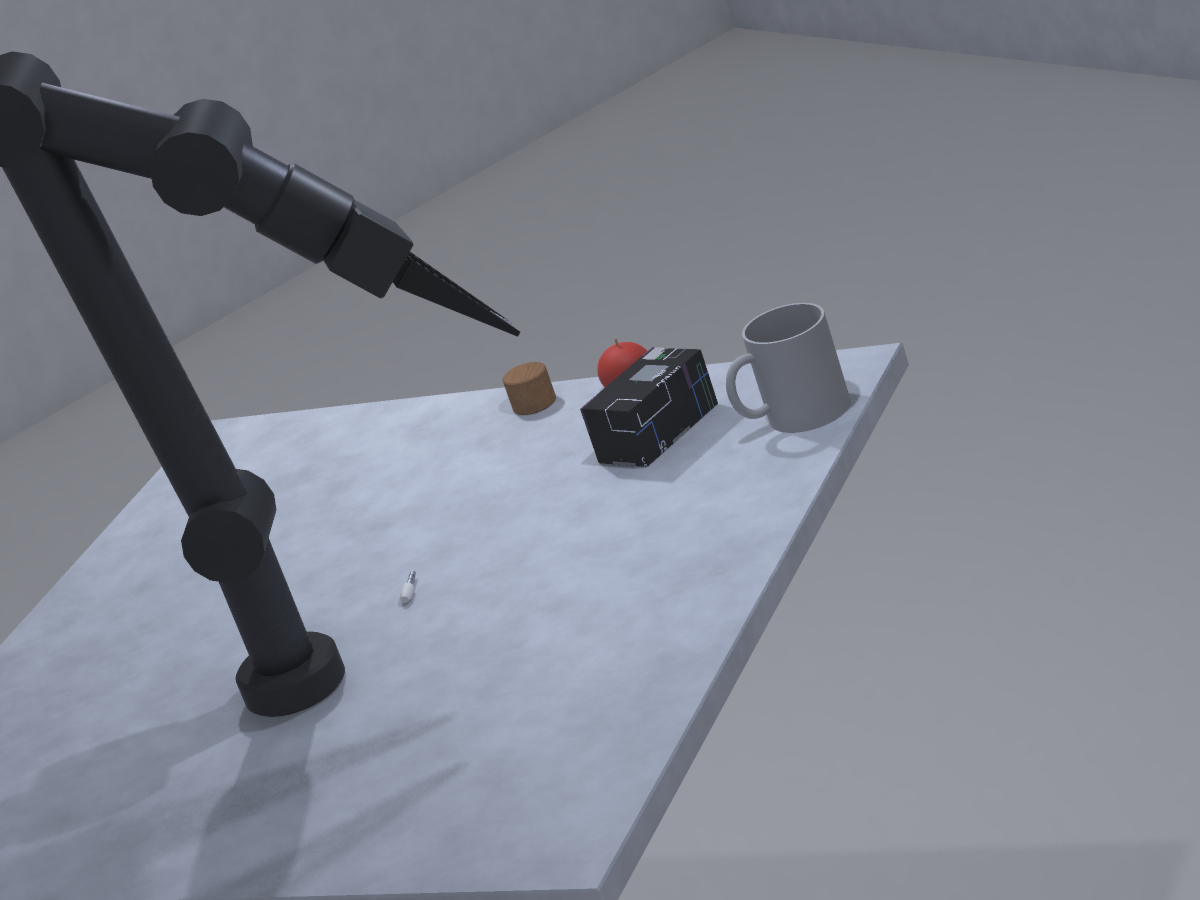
1. How far is the plug at <408, 588> from me, looking through this camera?
The plug at <408, 588> sits about 2.96 metres away.
2. I want to know how far the box at <649, 406> is from the camera.
Roughly 3.06 metres from the viewpoint.
3. Please determine how far apart the mug at <792, 369> and pixel <362, 626> are.
About 0.50 metres apart.
4. I'm trying to figure out how much farther back pixel <276, 106> is than pixel <790, 771>. Any idea?
2.22 metres behind.
5. Compare the depth of pixel <658, 115> and pixel <362, 626>. Which is farther?
Pixel <658, 115> is the farther one.
6. Is pixel <97, 110> or the cylinder at <529, 388> the nearer one?
Pixel <97, 110>.
7. With the mug at <792, 369> as zero, what's the depth of pixel <220, 413>?
2.90 metres.
8. how far away is pixel <426, 559> from the camera in this shot
It's about 3.03 metres away.
